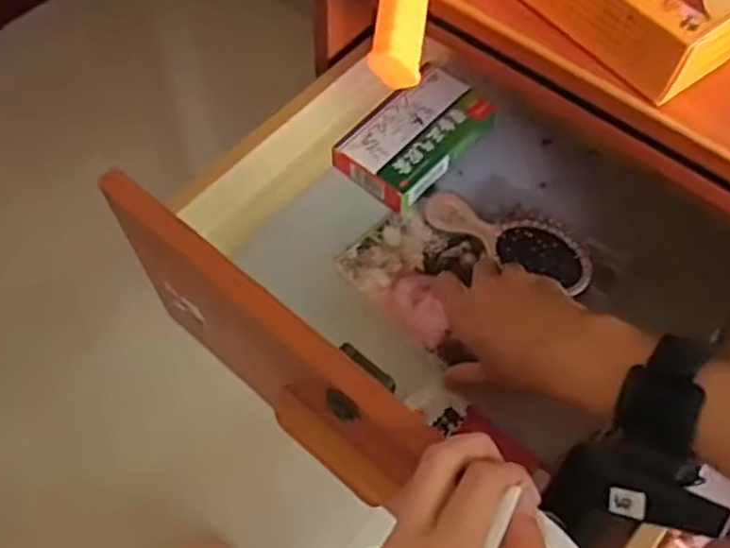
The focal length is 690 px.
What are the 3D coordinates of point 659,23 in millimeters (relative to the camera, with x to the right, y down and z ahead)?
(135, -115, 322)

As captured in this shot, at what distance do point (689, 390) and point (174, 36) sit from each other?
5.003 feet

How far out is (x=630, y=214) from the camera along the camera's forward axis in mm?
582

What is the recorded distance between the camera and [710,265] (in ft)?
1.831

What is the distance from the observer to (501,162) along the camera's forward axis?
0.592 m

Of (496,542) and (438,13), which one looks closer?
(496,542)

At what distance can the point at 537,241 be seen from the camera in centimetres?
51.2

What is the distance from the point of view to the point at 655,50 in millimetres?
329

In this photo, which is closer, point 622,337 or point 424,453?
point 424,453

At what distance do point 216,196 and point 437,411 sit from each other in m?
0.212

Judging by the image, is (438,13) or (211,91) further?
(211,91)

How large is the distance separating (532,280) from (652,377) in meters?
0.115

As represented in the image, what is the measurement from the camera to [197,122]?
169.0 centimetres

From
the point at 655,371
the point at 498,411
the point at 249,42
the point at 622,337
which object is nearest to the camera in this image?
the point at 655,371

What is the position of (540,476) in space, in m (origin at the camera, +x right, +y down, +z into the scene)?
(0.117, 0.135, 0.465)

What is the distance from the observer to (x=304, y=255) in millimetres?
964

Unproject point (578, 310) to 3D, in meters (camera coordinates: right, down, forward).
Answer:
(0.121, 0.021, 0.396)

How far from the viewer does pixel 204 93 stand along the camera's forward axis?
1.681 meters

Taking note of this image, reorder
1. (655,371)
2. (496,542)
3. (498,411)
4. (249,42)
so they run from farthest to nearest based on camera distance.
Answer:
1. (249,42)
2. (498,411)
3. (655,371)
4. (496,542)

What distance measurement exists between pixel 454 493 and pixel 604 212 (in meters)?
0.365

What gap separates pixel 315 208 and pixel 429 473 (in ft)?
2.228

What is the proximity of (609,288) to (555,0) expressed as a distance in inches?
9.66

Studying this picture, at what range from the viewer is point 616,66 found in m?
0.351
